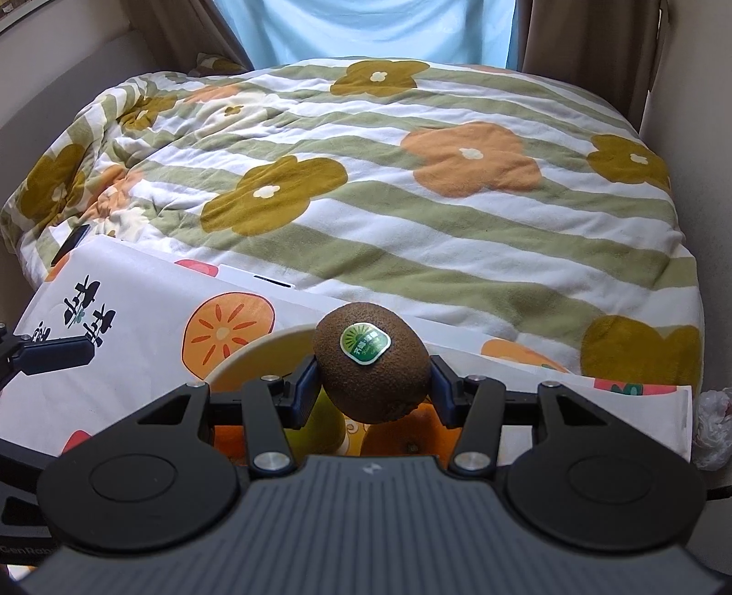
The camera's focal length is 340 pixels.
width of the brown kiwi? Probably around 1.6 inches.
